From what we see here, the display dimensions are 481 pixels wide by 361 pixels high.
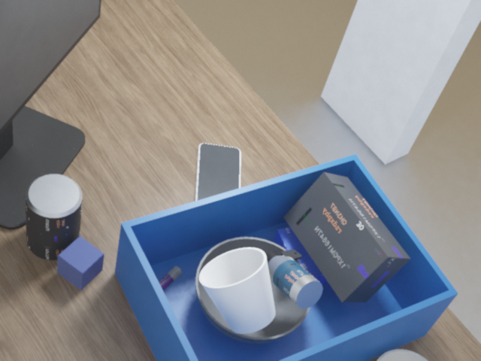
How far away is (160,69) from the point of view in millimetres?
1384

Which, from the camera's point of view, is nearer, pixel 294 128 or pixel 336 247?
pixel 336 247

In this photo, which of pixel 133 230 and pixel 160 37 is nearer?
pixel 133 230

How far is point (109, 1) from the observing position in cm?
147.4

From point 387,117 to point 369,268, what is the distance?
1.509 m

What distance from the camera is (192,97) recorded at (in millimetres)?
1356

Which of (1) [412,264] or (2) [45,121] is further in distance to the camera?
(2) [45,121]

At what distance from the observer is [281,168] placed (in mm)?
1292

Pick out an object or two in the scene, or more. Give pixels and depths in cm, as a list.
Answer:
- box (346,238): 108.1 cm
- bottle (293,280): 101.3 cm

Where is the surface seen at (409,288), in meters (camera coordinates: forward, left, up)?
(1.128, -0.245, -0.156)

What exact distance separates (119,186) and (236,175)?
0.187m

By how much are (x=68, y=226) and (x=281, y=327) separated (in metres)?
0.322

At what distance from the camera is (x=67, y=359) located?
3.307ft

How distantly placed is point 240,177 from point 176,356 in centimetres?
38.9

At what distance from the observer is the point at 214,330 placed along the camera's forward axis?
3.520ft

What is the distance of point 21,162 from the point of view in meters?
1.182

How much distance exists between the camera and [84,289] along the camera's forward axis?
107.7 cm

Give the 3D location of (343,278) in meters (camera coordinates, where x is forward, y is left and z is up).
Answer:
(1.077, -0.142, -0.136)
